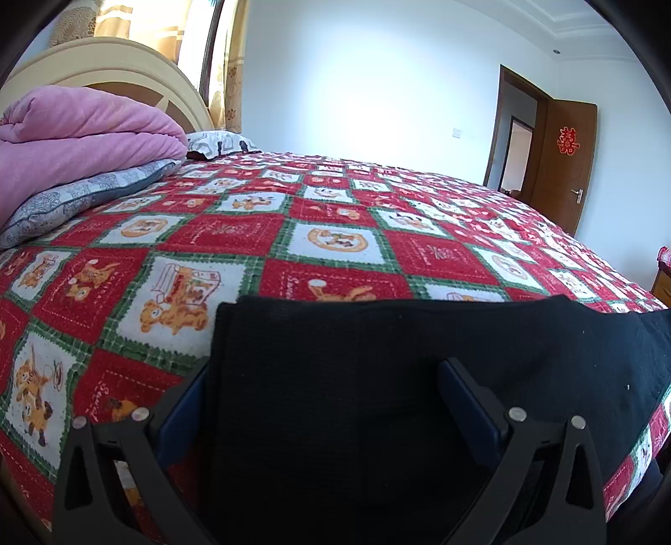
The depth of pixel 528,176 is 88.7 inches.
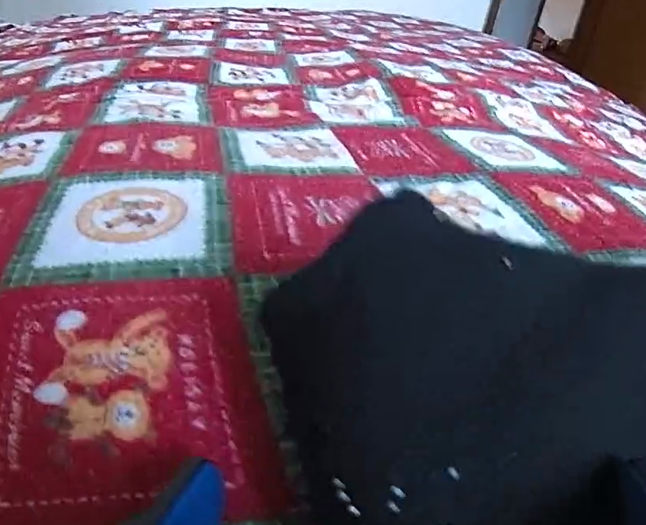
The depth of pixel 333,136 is 12.1 inches.
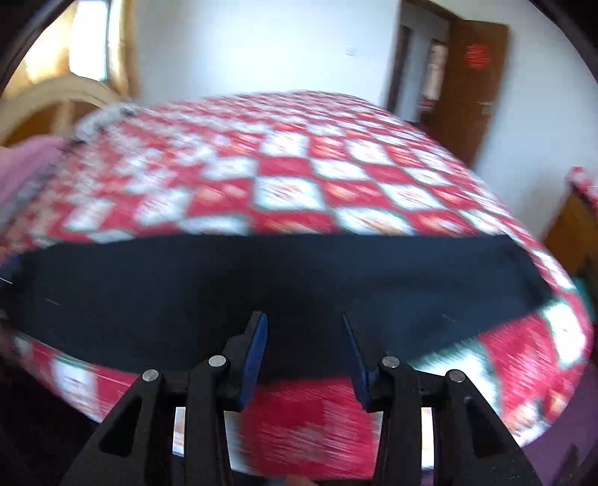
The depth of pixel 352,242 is 9.0 inches.
